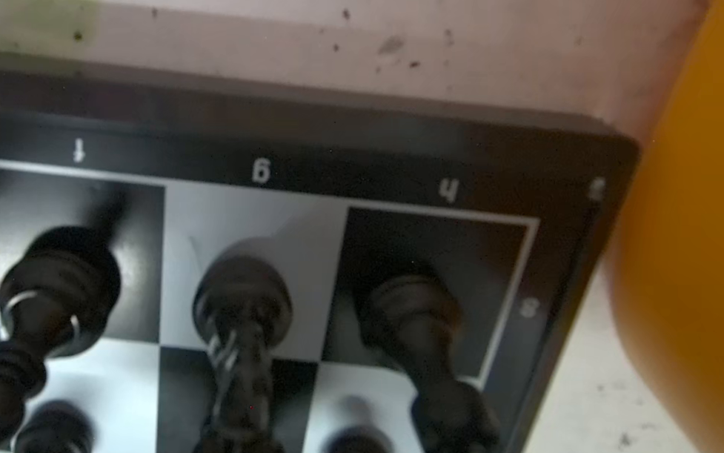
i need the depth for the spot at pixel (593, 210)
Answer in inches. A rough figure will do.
It's about 4 in away.
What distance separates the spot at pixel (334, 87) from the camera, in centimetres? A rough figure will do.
The depth is 10 cm.
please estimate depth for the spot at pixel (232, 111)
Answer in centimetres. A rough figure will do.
8 cm from the camera.
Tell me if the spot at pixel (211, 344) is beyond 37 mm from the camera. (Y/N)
Y
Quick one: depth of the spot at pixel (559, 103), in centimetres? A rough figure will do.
11 cm.
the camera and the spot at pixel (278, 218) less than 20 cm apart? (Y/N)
Y
